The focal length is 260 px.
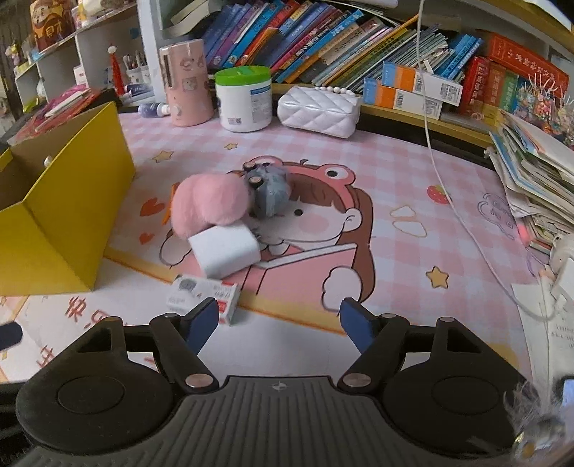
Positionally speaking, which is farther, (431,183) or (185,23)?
(185,23)

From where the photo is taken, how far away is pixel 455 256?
0.232m

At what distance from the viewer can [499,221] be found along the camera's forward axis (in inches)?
10.44

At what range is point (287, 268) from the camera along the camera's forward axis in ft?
0.764

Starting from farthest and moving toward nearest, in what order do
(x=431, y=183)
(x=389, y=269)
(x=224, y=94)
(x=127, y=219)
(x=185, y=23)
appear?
(x=185, y=23) → (x=224, y=94) → (x=431, y=183) → (x=127, y=219) → (x=389, y=269)

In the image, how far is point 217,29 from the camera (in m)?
0.440

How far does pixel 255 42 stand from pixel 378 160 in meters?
0.358

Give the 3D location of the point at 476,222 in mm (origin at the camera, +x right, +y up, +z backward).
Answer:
(246, 20, -264)

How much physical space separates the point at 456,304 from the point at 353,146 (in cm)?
27.2

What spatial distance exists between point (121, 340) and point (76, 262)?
0.604 ft

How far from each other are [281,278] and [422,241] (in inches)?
5.92

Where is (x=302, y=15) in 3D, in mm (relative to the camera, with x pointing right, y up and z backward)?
(49, 420, -374)

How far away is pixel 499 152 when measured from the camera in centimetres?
26.5

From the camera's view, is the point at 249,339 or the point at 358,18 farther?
the point at 358,18

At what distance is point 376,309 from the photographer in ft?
0.661

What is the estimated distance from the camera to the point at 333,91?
406 mm

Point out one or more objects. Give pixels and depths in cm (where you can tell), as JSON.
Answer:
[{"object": "white quilted bag", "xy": [319, 110], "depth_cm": 35.9}, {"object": "pink cylinder", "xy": [187, 86], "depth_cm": 39.5}, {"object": "green lid", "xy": [243, 76], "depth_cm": 34.6}, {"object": "white cable", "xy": [439, 173]}, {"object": "pink fluffy pouch", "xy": [210, 203], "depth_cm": 21.9}, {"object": "white charger block", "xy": [226, 253], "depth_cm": 21.3}]

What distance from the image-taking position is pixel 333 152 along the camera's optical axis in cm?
36.4
